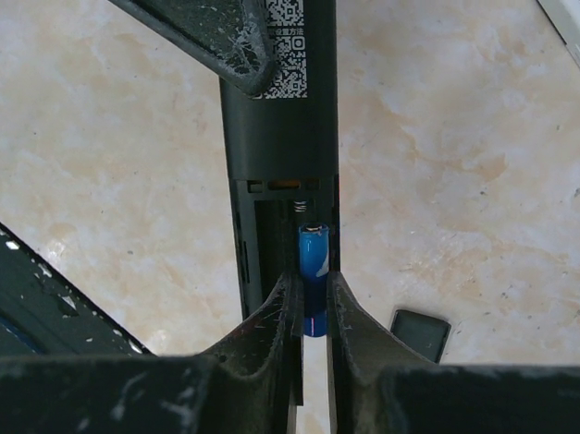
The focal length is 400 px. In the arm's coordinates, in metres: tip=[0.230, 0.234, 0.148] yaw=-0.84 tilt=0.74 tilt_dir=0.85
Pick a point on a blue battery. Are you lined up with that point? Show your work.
Blue battery: pixel (313, 231)
Spot straight below the gripper: (315, 279)
Offset right in the picture ≈ 0.000 m
Offset up in the picture ≈ 0.019 m
Picture right, in the arm's axes = (cos(yaw), sin(yaw)) = (cos(-0.84), sin(-0.84)) = (0.667, -0.745)
Picture up, in the arm's axes = (-sin(yaw), cos(yaw)) = (0.745, 0.667)
Move = offset right × picture right + offset up × picture up = 0.000 × (0.667, -0.745) + 0.019 × (0.745, 0.667) = (0.014, 0.013) m
New position = tip + move = (0.230, 0.234) + (0.014, 0.013) = (0.244, 0.247) m
Distance to move = √(0.014² + 0.013²) = 0.019 m
Lined up (within 0.02 m)? 0.019 < 0.02, so yes
